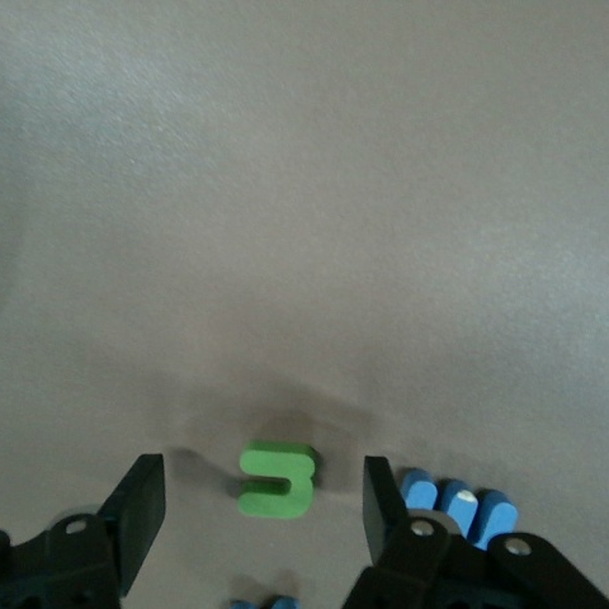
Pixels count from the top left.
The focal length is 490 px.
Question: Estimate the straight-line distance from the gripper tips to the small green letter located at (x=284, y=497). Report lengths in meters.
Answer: 0.010

